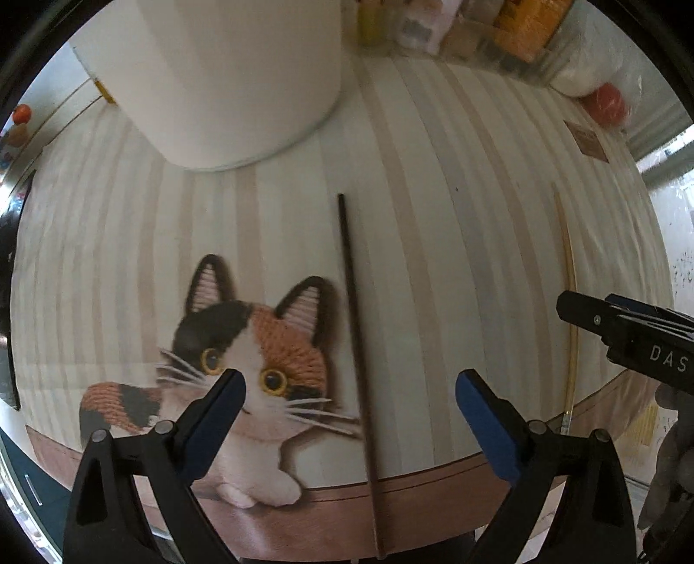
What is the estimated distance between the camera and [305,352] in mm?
142

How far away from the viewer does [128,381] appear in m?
0.135

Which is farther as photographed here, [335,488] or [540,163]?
[540,163]

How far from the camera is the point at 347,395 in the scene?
5.52 inches

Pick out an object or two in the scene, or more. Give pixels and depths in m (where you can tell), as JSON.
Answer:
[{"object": "large white container", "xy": [226, 78]}, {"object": "dark brown chopstick", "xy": [358, 347], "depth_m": 0.143}, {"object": "mat", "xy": [434, 216], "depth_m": 0.155}]

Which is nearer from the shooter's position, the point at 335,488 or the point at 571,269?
the point at 335,488

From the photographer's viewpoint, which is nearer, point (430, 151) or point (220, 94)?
point (220, 94)

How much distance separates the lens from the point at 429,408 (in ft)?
0.459

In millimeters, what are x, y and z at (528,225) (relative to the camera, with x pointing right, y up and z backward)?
(131, 51, -157)

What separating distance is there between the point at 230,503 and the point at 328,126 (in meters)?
0.274

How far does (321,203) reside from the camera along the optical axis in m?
0.154

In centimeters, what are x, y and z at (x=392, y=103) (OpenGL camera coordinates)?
(3.4, 15.1, -16.7)

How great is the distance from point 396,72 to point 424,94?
3.8cm

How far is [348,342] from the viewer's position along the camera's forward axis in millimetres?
144

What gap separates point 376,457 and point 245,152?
201mm

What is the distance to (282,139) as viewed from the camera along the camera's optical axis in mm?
144

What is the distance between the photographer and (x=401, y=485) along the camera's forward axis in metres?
0.133

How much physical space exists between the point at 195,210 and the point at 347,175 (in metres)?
0.104
